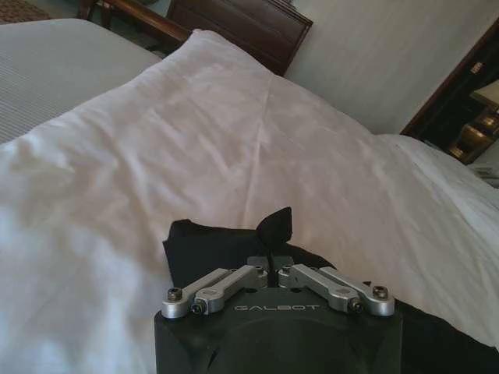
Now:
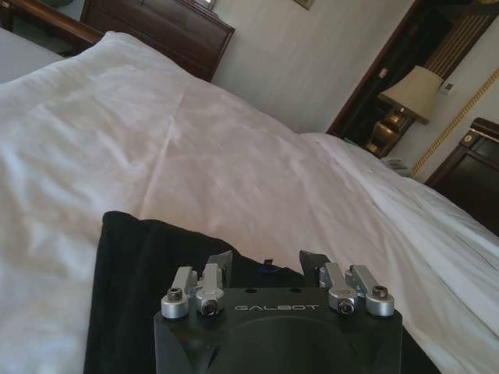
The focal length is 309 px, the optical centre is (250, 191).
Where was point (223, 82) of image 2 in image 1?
[296, 77]
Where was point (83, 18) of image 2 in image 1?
[169, 14]
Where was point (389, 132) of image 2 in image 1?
[480, 135]
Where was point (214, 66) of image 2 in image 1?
[289, 61]
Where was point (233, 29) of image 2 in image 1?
[311, 23]
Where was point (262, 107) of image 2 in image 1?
[333, 103]
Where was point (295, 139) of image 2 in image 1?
[373, 142]
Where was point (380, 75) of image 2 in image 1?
[473, 70]
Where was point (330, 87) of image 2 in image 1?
[411, 83]
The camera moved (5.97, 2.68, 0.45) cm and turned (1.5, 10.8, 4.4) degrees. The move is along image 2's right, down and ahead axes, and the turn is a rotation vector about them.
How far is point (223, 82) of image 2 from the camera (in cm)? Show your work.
In image 1: (296, 77)
Lens distortion: small
With the camera's turn undone = (296, 77) rotated by (-1.5, -10.8, -4.4) degrees = (229, 86)
Parallax in x = 229 - 223 = 6 px, too small to triangulate
Estimated depth ≈ 334.3 cm
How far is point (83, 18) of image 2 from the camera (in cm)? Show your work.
In image 1: (169, 14)
Lens distortion: small
With the camera's turn undone = (169, 14) rotated by (-1.5, -10.8, -4.4) degrees = (90, 21)
Parallax in x = 90 - 83 = 7 px, too small to triangulate
Estimated depth ≈ 248.2 cm
